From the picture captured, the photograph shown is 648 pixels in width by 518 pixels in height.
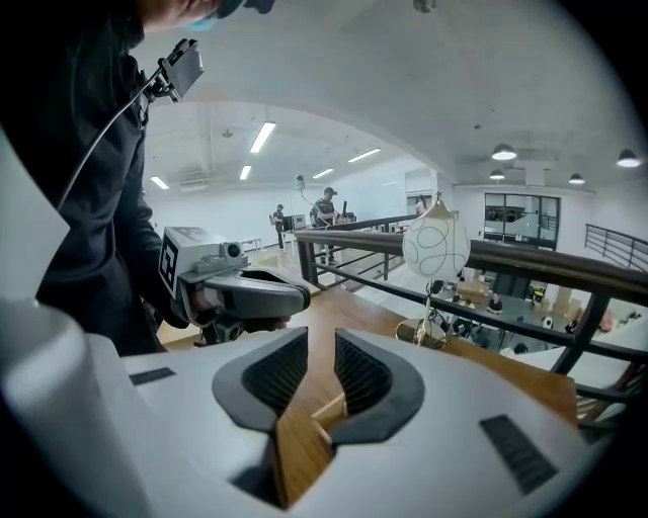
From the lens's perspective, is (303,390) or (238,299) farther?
(303,390)

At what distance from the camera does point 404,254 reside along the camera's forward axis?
0.962 ft

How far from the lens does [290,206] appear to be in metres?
6.395

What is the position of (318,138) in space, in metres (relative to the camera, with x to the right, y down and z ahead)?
(-0.071, -3.385, 3.752)

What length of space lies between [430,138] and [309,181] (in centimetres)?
467.5

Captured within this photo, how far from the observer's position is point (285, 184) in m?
6.106

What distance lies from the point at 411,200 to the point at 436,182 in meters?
1.890

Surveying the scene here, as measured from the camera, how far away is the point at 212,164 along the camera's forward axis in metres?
4.066

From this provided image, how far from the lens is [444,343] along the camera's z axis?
0.327 m

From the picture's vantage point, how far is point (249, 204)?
5.616m

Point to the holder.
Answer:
(330, 410)

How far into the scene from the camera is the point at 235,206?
5.395 m

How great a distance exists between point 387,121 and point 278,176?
5.243 meters

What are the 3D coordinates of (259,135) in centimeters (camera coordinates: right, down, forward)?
(-117.0, -231.4, 235.8)

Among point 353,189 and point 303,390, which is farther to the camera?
point 353,189

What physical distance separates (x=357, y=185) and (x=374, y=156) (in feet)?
4.065

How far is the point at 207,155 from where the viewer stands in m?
3.455

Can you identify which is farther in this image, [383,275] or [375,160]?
[375,160]
